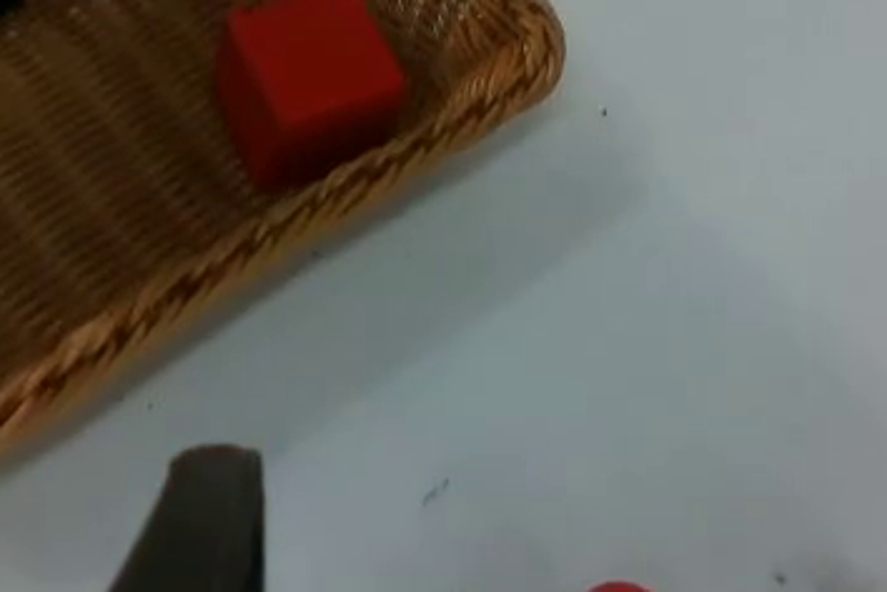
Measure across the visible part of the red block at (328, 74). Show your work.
Actual span ≈ 6.6 cm
Edges: (223, 114), (390, 52)
Span in pixels = √((390 − 223)² + (114 − 52)²) = 178 px
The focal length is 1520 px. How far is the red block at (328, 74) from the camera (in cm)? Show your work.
Distance from the camera = focal length × actual span / span in pixels = 1520 × 6.6 / 178 = 56.4 cm
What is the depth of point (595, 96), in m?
0.600
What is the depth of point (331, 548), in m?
0.488
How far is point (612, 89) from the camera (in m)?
0.604
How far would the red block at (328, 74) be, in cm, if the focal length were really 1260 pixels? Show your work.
Distance from the camera = focal length × actual span / span in pixels = 1260 × 6.6 / 178 = 46.7 cm
